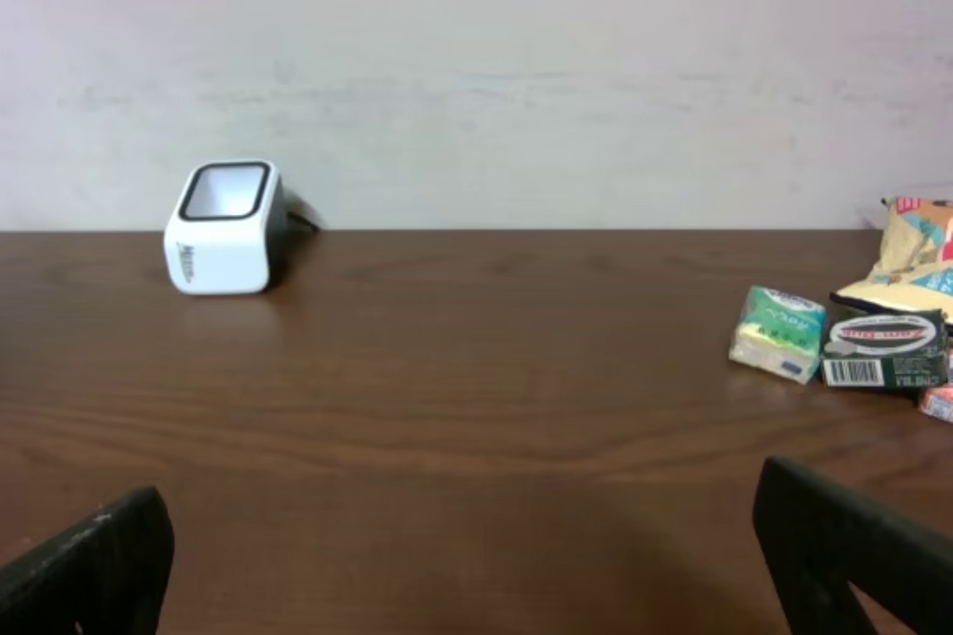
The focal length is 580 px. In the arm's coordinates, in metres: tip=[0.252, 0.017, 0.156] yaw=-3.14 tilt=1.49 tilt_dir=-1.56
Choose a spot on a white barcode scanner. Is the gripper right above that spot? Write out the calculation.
White barcode scanner: pixel (226, 228)
Where the gripper would land: below the image
Gap right in the image ≈ -0.192 m
Gap up in the image ≈ 0.387 m
Image right, in the arm's axes = (cos(yaw), sin(yaw)) = (cos(-3.14), sin(-3.14)) = (-1.000, -0.002)
Image up, in the arm's axes = (-sin(yaw), cos(yaw)) = (0.002, -1.000)
Move = gap right * image right + gap up * image up = -0.192 * (-1.000, -0.002) + 0.387 * (0.002, -1.000) = (0.193, -0.387) m
New position = tip + move = (0.252, 0.017) + (0.193, -0.387) = (0.445, -0.370) m
Distance to move = sqrt(0.193^2 + (-0.387)^2) = 0.432 m
Lined up (within 0.02 m)? 0.432 >= 0.02, so no
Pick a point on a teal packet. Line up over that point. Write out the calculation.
Teal packet: pixel (779, 334)
Where the gripper would land: below the image
Gap right in the image ≈ 0.216 m
Gap up in the image ≈ 0.263 m
Image right, in the arm's axes = (cos(yaw), sin(yaw)) = (cos(-3.14), sin(-3.14)) = (-1.000, -0.002)
Image up, in the arm's axes = (-sin(yaw), cos(yaw)) = (0.002, -1.000)
Move = gap right * image right + gap up * image up = 0.216 * (-1.000, -0.002) + 0.263 * (0.002, -1.000) = (-0.215, -0.263) m
New position = tip + move = (0.252, 0.017) + (-0.215, -0.263) = (0.037, -0.246) m
Distance to move = sqrt((-0.215)^2 + (-0.263)^2) = 0.340 m
Lined up to begin with (within 0.02 m)? 0.340 >= 0.02, so no
